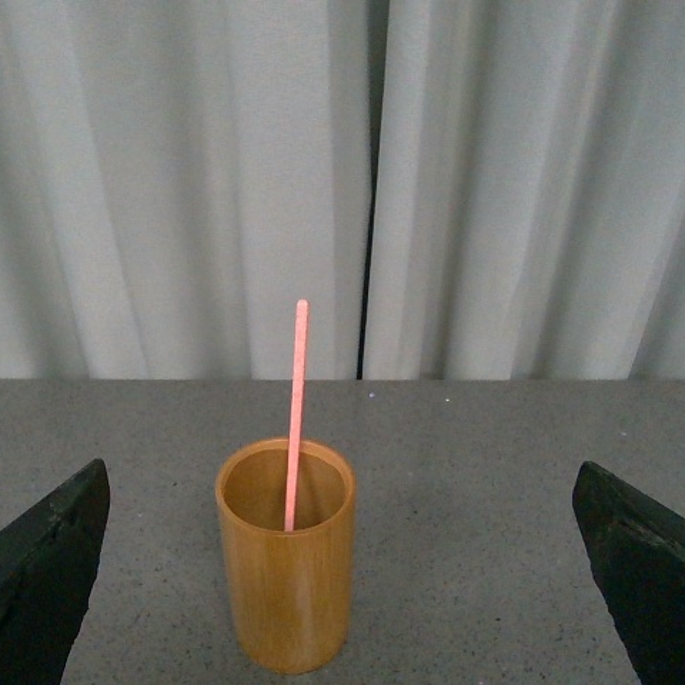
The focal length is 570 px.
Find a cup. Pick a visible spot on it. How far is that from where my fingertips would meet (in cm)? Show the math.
Where the fingertips would meet: pixel (328, 477), depth ≈ 10.0 cm
Cup: pixel (290, 578), depth ≈ 30.6 cm
Ahead = object depth − fingertip depth = 30.6 − 10.0 = 20.6 cm
Right of the fingertips ≈ -0.4 cm
Down from the fingertips ≈ 10.1 cm
Total distance = √(ahead² + right² + down²) = √(20.6² + (-0.4)² + 10.1²) = 22.9 cm
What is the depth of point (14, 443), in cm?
55.9
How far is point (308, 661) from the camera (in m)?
0.349
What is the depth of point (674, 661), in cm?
7.7
